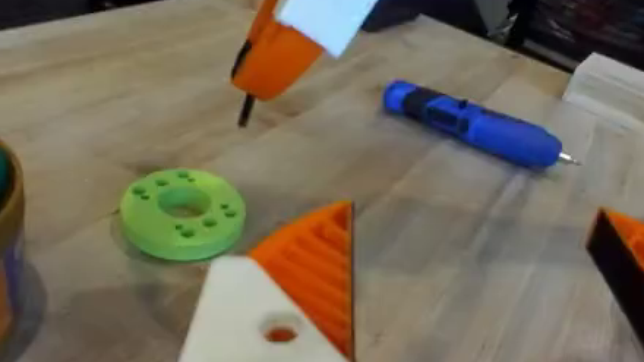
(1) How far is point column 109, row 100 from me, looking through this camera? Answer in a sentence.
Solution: Point column 109, row 100 sits 55.0cm from the camera.
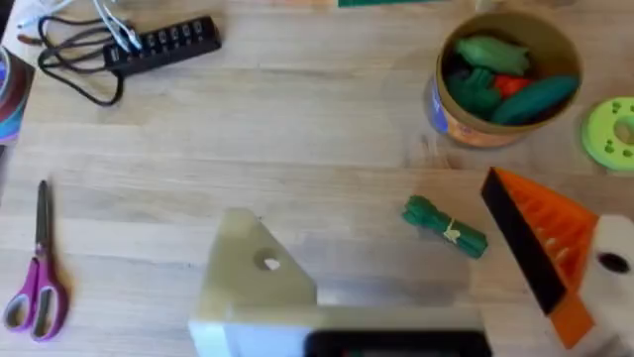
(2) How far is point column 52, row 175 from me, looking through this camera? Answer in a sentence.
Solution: Point column 52, row 175 sits 52.8cm from the camera.
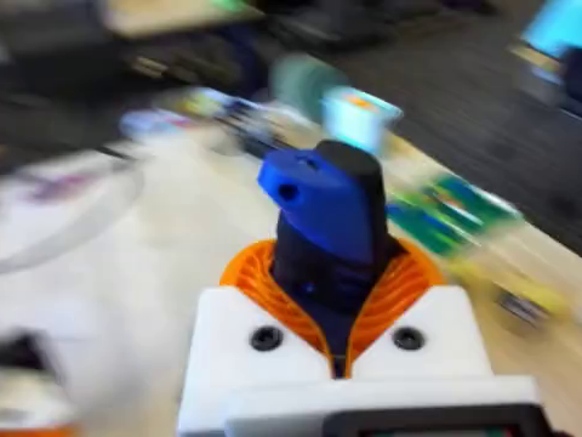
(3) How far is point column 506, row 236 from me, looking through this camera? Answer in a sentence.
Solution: Point column 506, row 236 sits 65.7cm from the camera.
